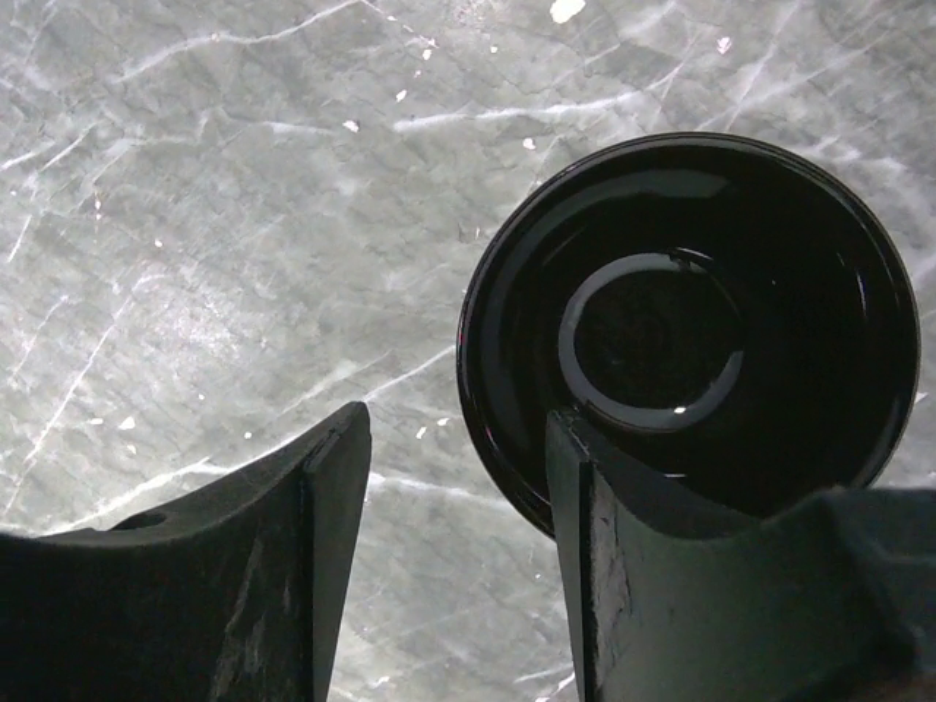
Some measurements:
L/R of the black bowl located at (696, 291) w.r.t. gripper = Right
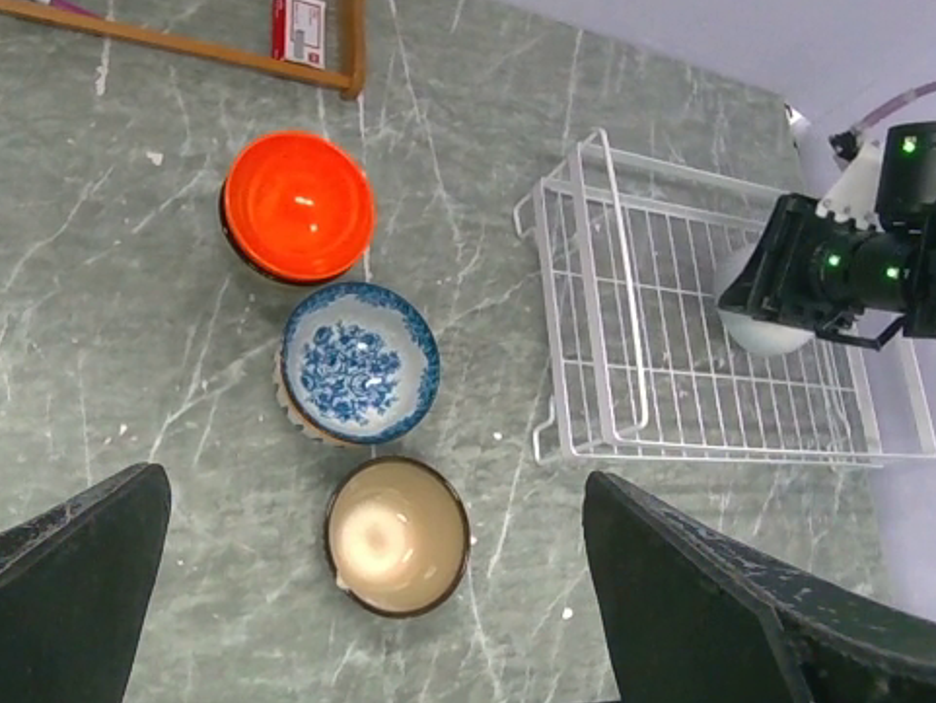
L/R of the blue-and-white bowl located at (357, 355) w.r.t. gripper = Left
